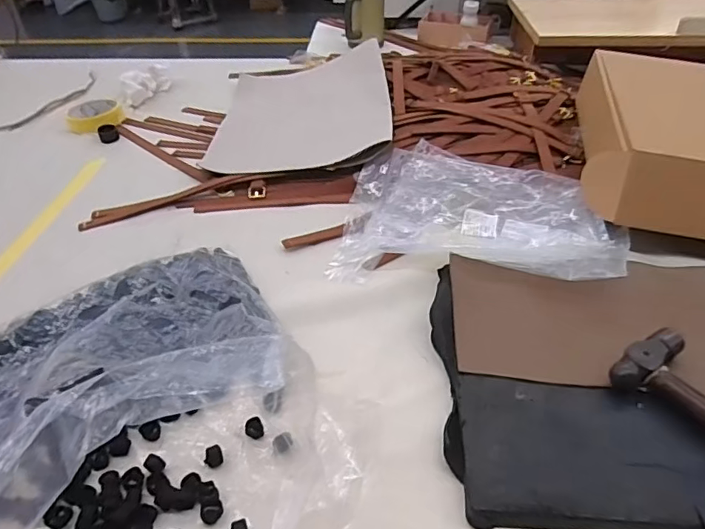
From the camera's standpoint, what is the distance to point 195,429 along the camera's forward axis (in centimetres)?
42.9

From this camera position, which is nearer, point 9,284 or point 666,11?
point 9,284

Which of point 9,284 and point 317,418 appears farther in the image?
point 9,284

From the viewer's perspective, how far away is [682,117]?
722mm

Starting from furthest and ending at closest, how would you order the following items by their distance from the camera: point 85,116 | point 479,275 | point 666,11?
point 666,11
point 85,116
point 479,275

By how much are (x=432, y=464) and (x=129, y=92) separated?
81.2 centimetres

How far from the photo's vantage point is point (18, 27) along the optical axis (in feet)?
6.555

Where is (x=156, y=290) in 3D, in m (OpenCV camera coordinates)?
(-0.175, 0.023, 0.464)

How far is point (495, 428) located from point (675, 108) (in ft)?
1.904

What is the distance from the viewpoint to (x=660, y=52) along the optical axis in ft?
3.130

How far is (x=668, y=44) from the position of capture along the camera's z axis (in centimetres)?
94.6

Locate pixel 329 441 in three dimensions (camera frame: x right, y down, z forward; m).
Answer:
(-0.016, 0.126, 0.368)

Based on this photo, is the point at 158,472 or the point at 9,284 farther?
the point at 9,284

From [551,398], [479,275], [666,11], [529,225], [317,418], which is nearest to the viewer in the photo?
[317,418]

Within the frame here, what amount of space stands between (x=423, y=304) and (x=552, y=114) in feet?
1.415

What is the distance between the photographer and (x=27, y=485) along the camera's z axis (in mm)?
381

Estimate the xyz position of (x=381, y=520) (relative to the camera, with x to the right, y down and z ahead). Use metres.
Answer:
(0.020, 0.182, 0.368)

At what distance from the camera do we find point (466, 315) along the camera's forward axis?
55.2cm

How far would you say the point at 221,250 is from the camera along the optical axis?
59.1 centimetres

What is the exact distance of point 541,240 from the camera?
1.742 ft

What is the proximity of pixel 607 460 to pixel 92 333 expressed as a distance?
1.307 feet

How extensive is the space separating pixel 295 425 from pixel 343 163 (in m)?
0.395

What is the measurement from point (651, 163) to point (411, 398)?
0.379 meters
